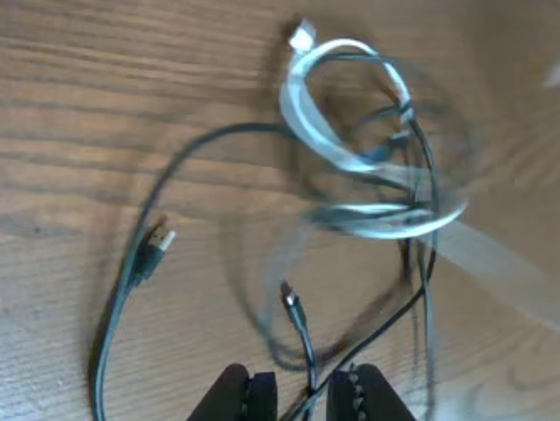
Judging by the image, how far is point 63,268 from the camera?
0.27 meters

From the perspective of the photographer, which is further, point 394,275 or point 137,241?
point 394,275

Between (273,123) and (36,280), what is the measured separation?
0.17m

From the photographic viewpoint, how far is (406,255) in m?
0.44

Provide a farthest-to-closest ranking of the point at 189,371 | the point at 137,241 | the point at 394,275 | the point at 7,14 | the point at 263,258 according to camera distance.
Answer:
the point at 394,275
the point at 263,258
the point at 189,371
the point at 137,241
the point at 7,14

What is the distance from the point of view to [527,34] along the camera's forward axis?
0.55 meters

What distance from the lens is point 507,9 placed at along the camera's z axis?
0.52 m

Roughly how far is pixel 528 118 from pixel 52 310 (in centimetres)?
48.4

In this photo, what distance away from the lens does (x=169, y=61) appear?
30.4 cm

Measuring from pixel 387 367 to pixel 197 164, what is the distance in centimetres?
22.8

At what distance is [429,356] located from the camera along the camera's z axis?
460mm

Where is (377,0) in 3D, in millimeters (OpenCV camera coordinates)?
(73, -158, 405)

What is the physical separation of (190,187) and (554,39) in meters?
0.47

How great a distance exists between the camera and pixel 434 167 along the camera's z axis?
1.496ft

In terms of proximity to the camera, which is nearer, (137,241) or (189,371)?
(137,241)

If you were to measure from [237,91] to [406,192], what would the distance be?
0.563 feet

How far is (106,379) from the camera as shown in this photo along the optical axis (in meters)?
0.29

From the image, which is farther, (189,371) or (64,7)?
(189,371)

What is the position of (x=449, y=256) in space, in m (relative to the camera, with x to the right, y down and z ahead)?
(0.149, 0.040, 0.472)

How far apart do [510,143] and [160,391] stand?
0.41 meters

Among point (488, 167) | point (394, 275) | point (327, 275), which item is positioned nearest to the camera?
point (327, 275)

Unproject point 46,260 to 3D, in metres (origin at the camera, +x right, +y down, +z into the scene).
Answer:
(-0.113, 0.024, 0.268)

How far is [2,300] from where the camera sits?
25.7cm
